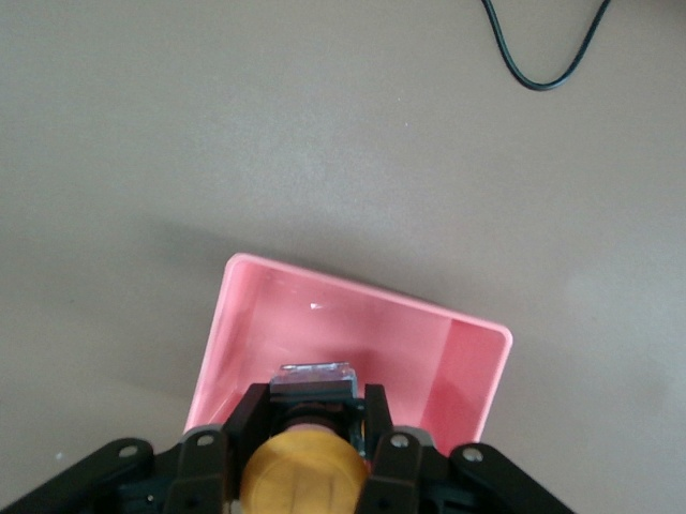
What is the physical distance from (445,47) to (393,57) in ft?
0.11

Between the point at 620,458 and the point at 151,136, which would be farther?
the point at 620,458

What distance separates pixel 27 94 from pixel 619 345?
41.7cm

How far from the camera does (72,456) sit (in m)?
0.28

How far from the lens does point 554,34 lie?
0.26 metres

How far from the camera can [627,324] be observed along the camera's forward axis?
11.01 inches

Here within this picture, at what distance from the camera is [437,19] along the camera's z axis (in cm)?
25.8

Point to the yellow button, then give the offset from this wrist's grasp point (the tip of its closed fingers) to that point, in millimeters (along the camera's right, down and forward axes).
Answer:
(303,477), offset (-1, 4, -44)

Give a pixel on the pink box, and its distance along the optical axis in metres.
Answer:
[473,371], 0.230 metres

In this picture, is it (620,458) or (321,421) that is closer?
(321,421)

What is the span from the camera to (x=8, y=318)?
26.7 centimetres

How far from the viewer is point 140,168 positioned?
10.27 inches

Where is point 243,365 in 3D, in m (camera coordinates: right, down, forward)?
(-0.067, 0.070, 0.272)

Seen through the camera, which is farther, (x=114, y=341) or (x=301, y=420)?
(x=114, y=341)

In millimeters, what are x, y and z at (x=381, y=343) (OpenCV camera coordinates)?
(23, 56, 273)

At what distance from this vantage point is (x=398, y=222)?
268 mm

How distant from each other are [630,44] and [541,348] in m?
0.20

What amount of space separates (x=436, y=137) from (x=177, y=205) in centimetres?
17.1

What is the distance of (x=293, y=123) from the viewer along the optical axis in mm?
261
